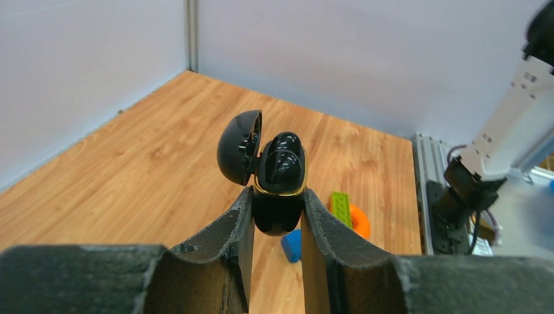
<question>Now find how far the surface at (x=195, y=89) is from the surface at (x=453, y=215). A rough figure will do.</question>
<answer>706 mm</answer>
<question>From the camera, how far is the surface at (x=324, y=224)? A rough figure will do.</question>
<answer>98 mm</answer>
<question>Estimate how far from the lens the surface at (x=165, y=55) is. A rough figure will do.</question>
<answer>778 mm</answer>
